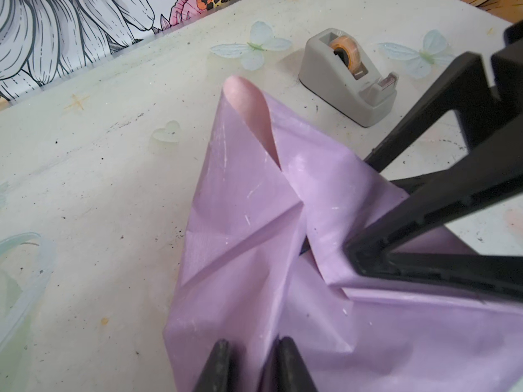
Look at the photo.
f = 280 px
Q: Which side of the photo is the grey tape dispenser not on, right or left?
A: left
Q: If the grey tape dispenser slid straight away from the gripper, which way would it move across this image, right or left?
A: right
